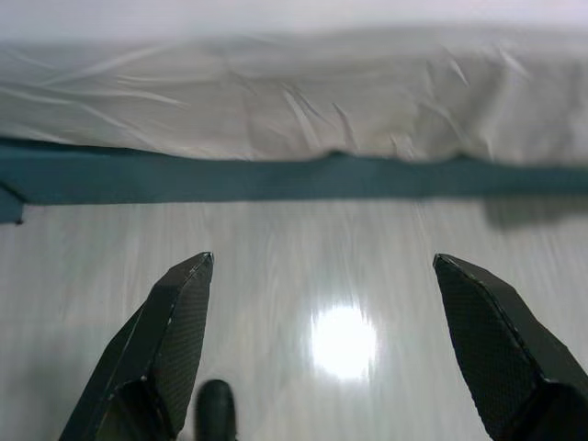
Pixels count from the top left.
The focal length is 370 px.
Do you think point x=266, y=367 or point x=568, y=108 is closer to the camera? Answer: Point x=568, y=108.
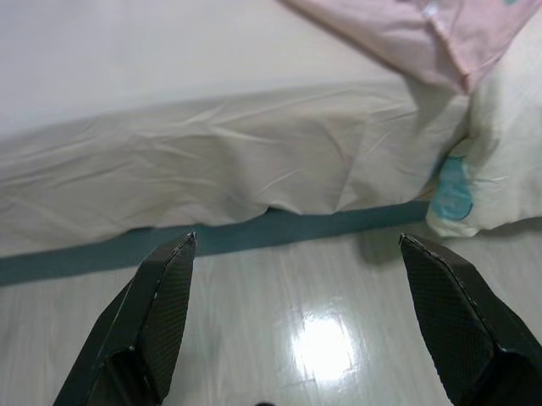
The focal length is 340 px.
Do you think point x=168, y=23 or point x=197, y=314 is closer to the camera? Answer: Point x=168, y=23.
